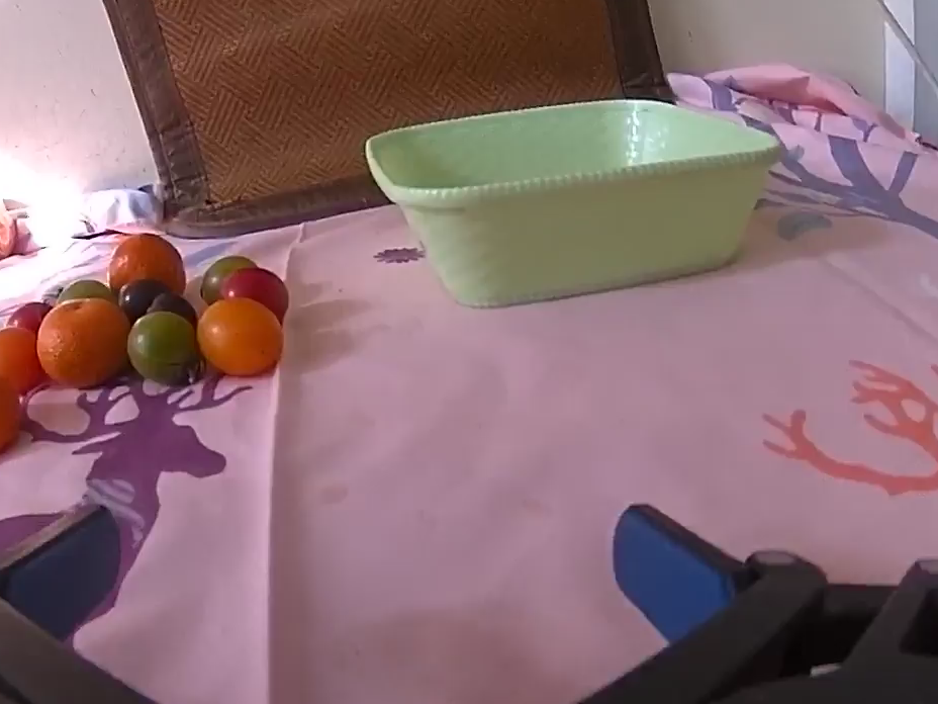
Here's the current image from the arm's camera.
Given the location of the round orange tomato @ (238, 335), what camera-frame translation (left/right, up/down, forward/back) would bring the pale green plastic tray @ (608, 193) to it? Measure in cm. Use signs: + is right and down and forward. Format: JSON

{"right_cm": -14, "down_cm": 5, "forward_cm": 1}

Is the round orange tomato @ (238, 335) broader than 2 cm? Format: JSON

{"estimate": true}

